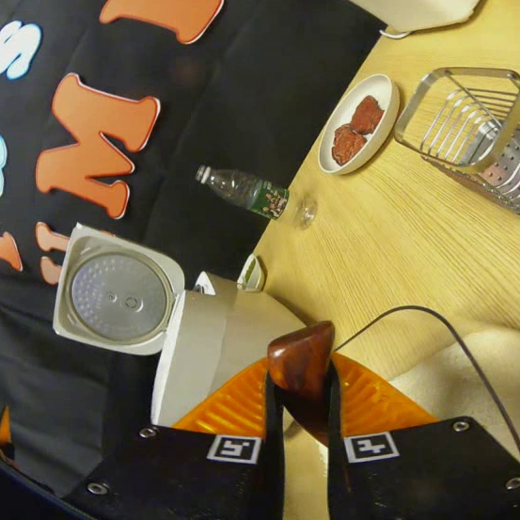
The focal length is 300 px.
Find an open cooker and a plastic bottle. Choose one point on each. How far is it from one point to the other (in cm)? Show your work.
Open cooker: pixel (207, 346), depth ~ 24.2 cm
Plastic bottle: pixel (249, 193), depth ~ 47.0 cm
Offset in the image plane ~ 17.7 cm
Depth offset = 47.0 - 24.2 = 22.8 cm
Total distance = sqrt(offset in the image plane**2 + depth offset**2) = sqrt(17.7**2 + 22.8**2) = 28.9 cm
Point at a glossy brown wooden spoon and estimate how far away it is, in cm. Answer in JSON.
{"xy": [301, 357], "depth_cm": 10.0}
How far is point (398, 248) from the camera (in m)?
0.311
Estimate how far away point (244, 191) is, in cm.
46.8
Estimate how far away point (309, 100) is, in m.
0.637
